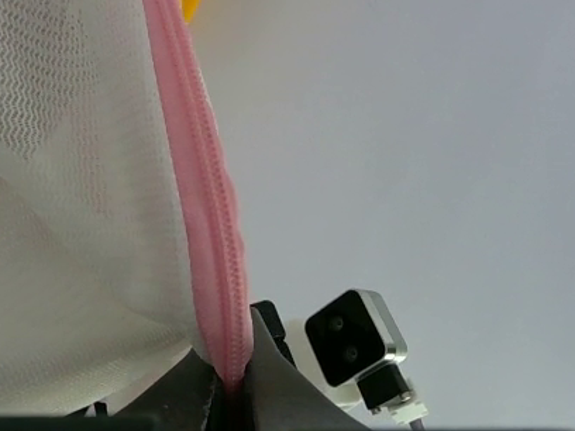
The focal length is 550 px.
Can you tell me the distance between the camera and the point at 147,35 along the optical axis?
0.12 meters

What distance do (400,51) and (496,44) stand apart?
0.461ft

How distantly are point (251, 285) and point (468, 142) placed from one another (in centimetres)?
37.4

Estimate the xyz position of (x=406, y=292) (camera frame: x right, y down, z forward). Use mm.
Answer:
(174, 114, 826)

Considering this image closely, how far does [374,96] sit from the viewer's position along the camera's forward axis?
79.8 centimetres

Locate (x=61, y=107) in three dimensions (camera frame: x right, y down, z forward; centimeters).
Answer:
(-5.7, -2.7, 13.5)

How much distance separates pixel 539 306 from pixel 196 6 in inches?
26.08

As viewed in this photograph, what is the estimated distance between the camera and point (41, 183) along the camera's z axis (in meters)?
0.14

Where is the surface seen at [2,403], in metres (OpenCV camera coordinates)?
(-0.082, 0.054, 0.148)

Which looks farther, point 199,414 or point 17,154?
point 17,154

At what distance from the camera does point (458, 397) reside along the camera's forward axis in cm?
85.2

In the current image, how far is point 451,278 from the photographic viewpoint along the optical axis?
836mm

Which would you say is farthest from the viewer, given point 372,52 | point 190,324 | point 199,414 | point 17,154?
point 372,52

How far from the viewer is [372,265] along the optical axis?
81.4cm

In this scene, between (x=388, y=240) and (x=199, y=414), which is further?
(x=388, y=240)

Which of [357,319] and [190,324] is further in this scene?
[357,319]

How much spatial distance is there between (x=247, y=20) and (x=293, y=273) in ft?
1.17

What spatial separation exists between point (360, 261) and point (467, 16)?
0.38 meters

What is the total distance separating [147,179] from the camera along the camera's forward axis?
0.12m

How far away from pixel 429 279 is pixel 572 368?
0.28 meters

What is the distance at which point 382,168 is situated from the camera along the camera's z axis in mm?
807

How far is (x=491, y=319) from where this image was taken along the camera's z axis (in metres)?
0.85

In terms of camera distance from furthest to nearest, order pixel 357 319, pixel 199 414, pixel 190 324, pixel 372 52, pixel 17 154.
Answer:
pixel 372 52
pixel 357 319
pixel 17 154
pixel 190 324
pixel 199 414
